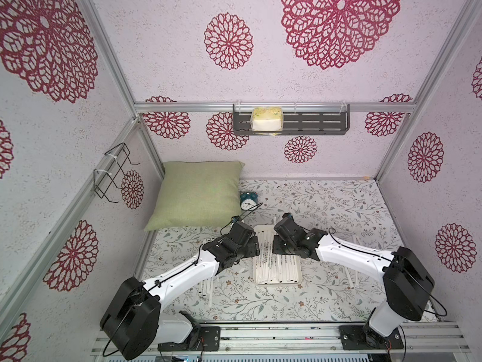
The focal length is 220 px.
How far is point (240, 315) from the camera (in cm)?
80.9
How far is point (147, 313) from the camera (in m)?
0.405
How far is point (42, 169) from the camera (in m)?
0.582
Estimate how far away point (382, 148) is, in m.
1.152
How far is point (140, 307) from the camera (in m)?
0.412
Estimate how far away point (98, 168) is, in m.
0.755
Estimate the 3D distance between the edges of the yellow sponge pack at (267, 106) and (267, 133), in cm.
10.9
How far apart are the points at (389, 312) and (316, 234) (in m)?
0.254
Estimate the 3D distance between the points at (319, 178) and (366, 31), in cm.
67.4
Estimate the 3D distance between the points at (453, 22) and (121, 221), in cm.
139.7
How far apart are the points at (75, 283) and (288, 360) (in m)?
0.701
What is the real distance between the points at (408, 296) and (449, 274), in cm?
54.2
